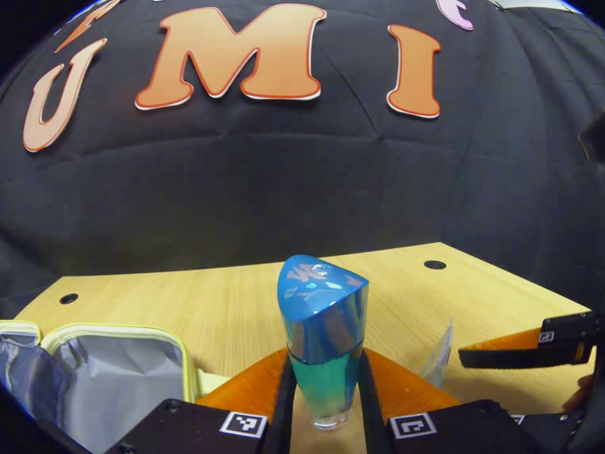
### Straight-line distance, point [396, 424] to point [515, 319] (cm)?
39.7 cm

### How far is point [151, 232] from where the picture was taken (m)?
0.514 m

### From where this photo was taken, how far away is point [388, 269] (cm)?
52.4 cm

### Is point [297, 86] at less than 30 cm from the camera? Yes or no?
no

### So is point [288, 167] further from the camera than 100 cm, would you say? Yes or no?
no

